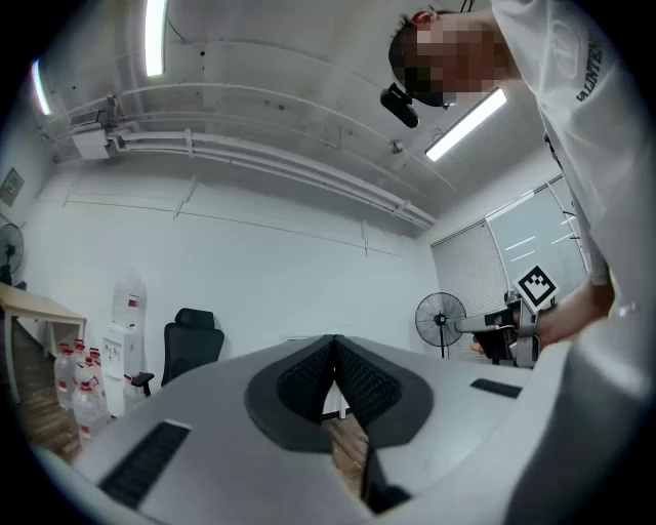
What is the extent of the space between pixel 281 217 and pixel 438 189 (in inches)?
117.87

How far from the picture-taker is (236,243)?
4.901 ft

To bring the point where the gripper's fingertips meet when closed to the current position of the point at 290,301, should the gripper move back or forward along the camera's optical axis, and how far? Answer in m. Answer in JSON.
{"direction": "forward", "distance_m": 1.435}

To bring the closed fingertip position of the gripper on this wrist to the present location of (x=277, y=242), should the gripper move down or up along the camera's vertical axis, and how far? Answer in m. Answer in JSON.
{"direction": "up", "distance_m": 0.251}

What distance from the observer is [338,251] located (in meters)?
2.028

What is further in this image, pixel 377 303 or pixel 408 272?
pixel 408 272

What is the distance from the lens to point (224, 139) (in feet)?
3.854

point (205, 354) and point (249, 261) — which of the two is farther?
point (249, 261)

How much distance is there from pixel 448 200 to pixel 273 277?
3188mm

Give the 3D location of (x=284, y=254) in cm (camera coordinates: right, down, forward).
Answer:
(-51.0, -5.6, 169.2)

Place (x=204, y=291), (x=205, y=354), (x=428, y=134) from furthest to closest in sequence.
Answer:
(x=428, y=134) → (x=204, y=291) → (x=205, y=354)

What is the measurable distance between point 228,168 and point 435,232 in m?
3.599

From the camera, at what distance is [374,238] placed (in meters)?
2.431

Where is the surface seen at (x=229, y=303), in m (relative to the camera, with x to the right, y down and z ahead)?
(-0.951, 0.409, 1.281)

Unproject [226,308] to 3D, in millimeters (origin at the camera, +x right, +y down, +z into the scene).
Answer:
(-971, 454, 1253)

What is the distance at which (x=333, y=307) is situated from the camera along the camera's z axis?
5.654ft

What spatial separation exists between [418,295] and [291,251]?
2.204 metres

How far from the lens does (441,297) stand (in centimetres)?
198.2

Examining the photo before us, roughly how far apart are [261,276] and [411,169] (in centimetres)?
309.2

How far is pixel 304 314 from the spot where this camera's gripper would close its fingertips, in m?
1.566

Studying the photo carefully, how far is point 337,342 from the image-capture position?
100 mm

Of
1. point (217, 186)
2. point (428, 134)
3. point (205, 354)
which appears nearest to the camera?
point (205, 354)

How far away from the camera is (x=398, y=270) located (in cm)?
241.1

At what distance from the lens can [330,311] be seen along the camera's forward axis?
1695 mm

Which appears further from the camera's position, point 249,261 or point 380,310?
point 380,310

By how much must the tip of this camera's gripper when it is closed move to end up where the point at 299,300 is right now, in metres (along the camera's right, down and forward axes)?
(-0.326, 0.384, 1.477)

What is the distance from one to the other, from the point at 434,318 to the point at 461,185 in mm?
2361
